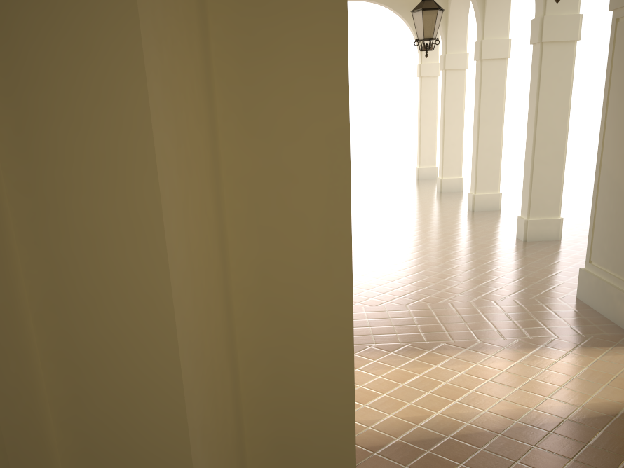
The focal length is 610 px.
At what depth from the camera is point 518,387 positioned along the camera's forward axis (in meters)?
5.80

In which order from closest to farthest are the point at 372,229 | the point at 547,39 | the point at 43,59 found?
the point at 43,59, the point at 547,39, the point at 372,229

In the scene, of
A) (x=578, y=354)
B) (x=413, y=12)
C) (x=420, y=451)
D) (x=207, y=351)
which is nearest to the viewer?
(x=207, y=351)

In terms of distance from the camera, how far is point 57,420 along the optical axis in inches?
51.7

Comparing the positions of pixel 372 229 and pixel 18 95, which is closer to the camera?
pixel 18 95

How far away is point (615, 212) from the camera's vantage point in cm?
764

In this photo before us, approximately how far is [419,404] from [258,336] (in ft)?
11.9

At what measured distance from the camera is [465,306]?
8.35 m

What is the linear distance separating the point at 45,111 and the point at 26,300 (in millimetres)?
381

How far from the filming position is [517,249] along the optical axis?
11.6 metres

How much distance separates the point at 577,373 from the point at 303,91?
5.10 metres

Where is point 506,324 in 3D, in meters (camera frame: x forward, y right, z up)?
(7.57, 2.41, -1.12)

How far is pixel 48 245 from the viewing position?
1.24 metres

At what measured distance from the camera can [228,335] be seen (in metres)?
2.10

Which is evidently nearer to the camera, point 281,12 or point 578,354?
point 281,12

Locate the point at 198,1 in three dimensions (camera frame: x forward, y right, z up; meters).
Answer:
(1.91, -0.33, 0.67)

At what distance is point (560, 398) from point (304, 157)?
14.5 feet

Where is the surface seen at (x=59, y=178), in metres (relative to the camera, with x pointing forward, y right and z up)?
(1.22, -0.49, 0.11)

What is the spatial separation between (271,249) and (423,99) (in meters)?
21.7

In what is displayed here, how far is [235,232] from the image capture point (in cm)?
225

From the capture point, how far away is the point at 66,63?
1179 mm

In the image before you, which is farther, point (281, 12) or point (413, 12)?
point (413, 12)

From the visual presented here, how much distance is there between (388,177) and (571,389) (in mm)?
19313
